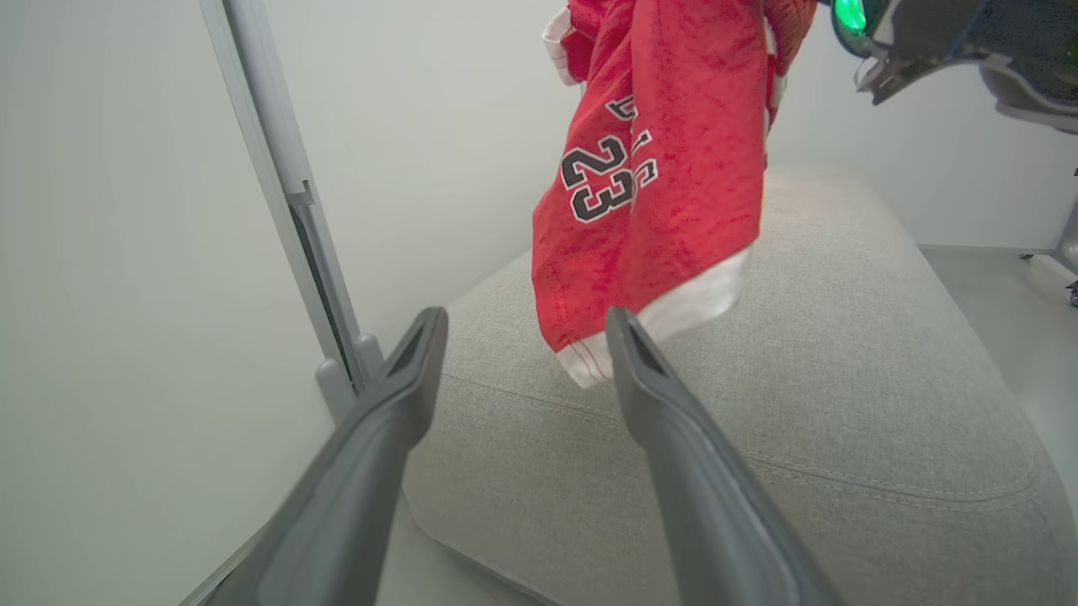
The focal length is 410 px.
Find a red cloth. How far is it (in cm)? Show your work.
Location: (645, 215)
Endpoints: (558, 171), (760, 202)
Span in pixels = √((760 − 558)² + (202 − 171)²) = 204 px
Real span ≈ 8.6 cm
Distance from the camera = focal length × real span ÷ span in pixels = 410 × 8.6 ÷ 204 = 17.3 cm
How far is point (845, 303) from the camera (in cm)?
36.3
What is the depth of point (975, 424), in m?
0.248
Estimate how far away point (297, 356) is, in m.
0.590
